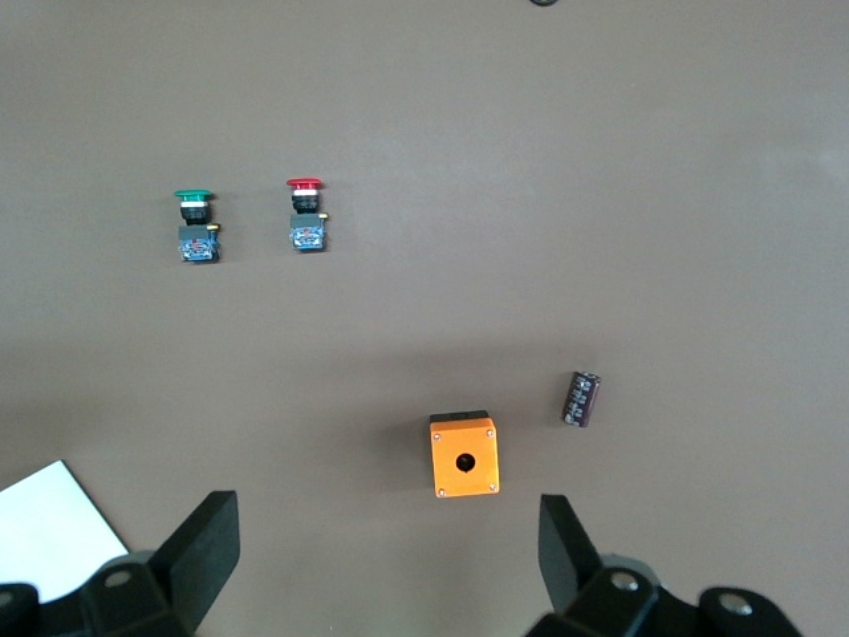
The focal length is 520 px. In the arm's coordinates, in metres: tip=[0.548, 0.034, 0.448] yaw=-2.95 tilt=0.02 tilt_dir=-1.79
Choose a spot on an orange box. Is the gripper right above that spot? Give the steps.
Orange box: pixel (464, 438)
Where the gripper would land: (411, 334)
Gap right in the picture ≈ 0.058 m
Gap up in the picture ≈ -0.110 m
Picture right, in the arm's axes = (cos(yaw), sin(yaw)) = (cos(-2.95), sin(-2.95)) = (-0.982, -0.190)
Picture up, in the arm's axes = (-sin(yaw), cos(yaw)) = (0.190, -0.982)
Move = gap right × picture right + gap up × picture up = 0.058 × (-0.982, -0.190) + (-0.110) × (0.190, -0.982) = (-0.078, 0.097) m
Goal = tip + move = (0.548, 0.034) + (-0.078, 0.097) = (0.470, 0.131) m
Length of the move = √((-0.078)² + 0.097²) = 0.124 m
Lined up (within 0.02 m)? 0.124 ≥ 0.02, so no
